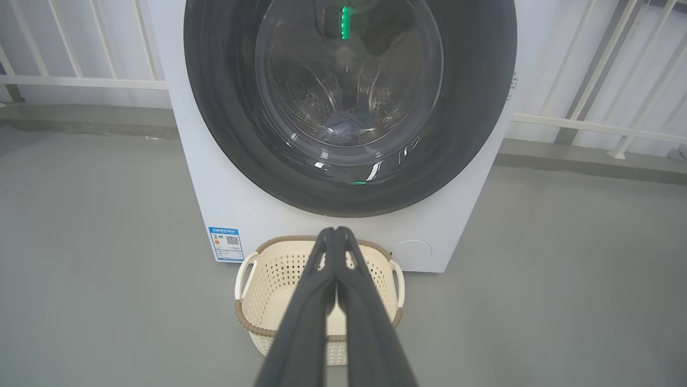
**Question:** Range to the blue QR sticker in centimetres?
**Answer:** 60.2 cm

**Question:** For the blue QR sticker, is its width over 10 cm?
**Answer:** No

